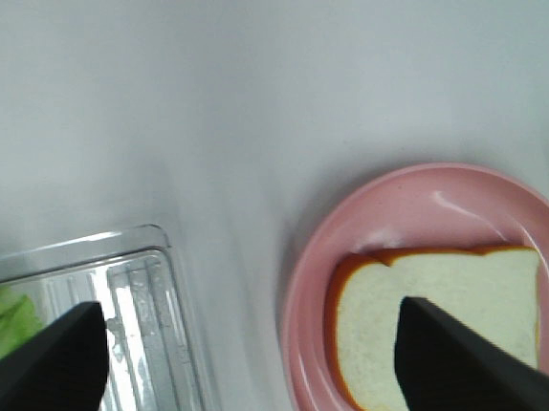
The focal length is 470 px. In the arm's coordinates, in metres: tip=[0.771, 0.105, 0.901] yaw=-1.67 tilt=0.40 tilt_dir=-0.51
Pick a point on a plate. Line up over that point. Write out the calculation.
Plate: pixel (438, 205)
Going straight down, the gripper lands at: (199, 260)
Offset right in the picture ≈ 0.150 m
Offset up in the picture ≈ 0.036 m
Picture right, in the arm's axes = (cos(yaw), sin(yaw)) = (cos(-1.67), sin(-1.67)) = (-0.099, -0.995)
Picture up, in the arm's axes = (-sin(yaw), cos(yaw)) = (0.995, -0.099)
Move = offset right × picture right + offset up × picture up = 0.150 × (-0.099, -0.995) + 0.036 × (0.995, -0.099) = (0.021, -0.153) m
New position = tip + move = (0.771, 0.105) + (0.021, -0.153) = (0.792, -0.048) m
Length of the move = √(0.021² + (-0.153)²) = 0.154 m
Lined up already (within 0.02 m)? 0.154 ≥ 0.02, so no
